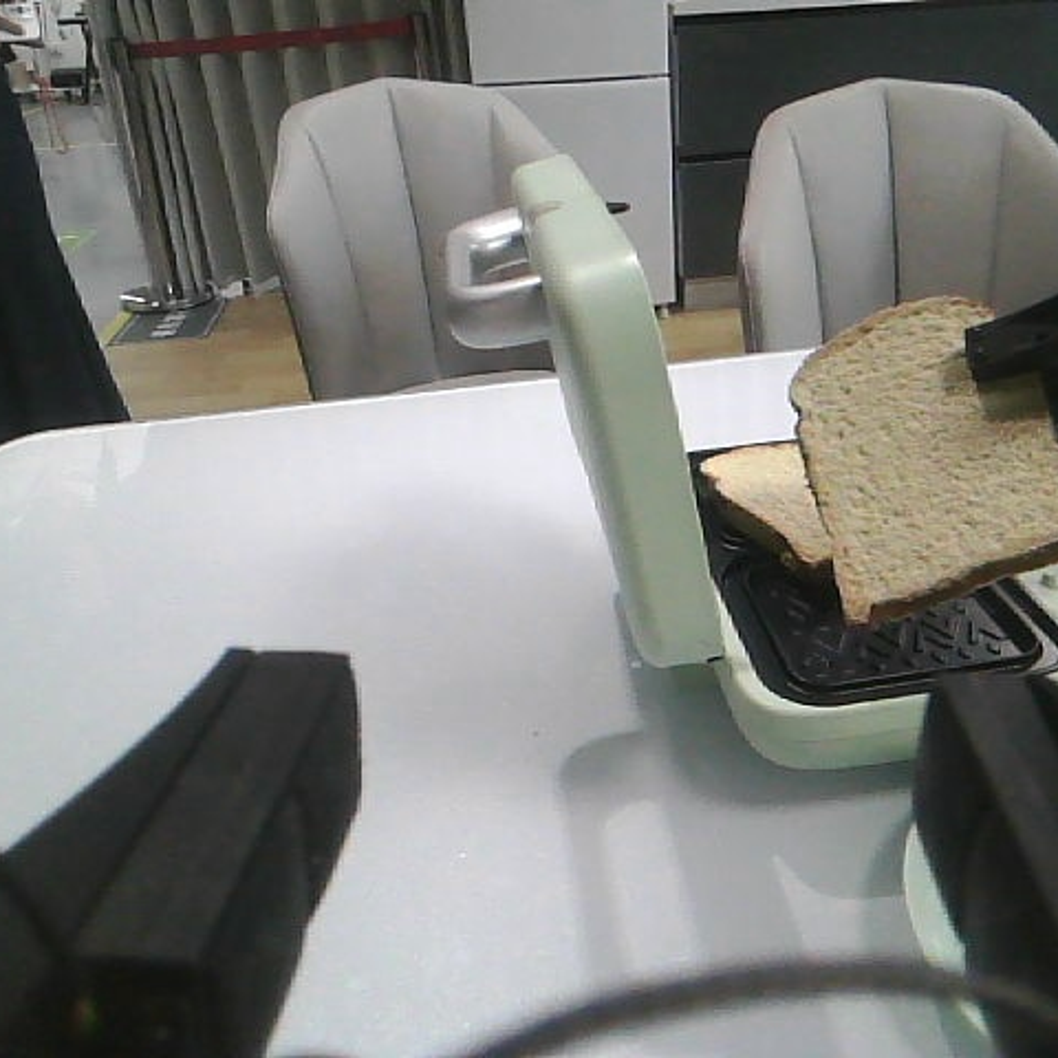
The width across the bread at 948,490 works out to 3.8 in.
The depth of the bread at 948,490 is 17.0 in.
